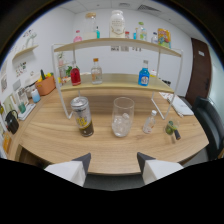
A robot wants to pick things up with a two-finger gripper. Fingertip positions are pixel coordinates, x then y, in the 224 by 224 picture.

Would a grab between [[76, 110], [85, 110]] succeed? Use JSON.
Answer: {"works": false, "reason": "too_narrow"}

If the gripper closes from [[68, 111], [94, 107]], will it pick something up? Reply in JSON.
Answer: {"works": true}

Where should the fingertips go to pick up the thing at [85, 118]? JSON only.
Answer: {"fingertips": [[69, 112], [92, 106]]}

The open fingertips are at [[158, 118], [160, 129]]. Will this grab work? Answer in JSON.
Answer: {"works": false, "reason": "misses"}

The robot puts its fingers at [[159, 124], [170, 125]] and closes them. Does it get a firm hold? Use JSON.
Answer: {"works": false, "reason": "misses"}

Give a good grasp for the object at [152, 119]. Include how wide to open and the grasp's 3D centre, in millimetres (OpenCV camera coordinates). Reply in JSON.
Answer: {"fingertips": [[143, 118], [160, 119]], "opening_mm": 67, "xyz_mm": [145, 24, 293]}

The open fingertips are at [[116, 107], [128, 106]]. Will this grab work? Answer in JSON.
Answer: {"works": false, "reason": "too_narrow"}

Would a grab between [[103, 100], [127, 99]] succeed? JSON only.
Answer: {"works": false, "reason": "misses"}

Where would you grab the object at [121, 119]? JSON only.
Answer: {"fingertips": [[110, 109], [136, 112]]}

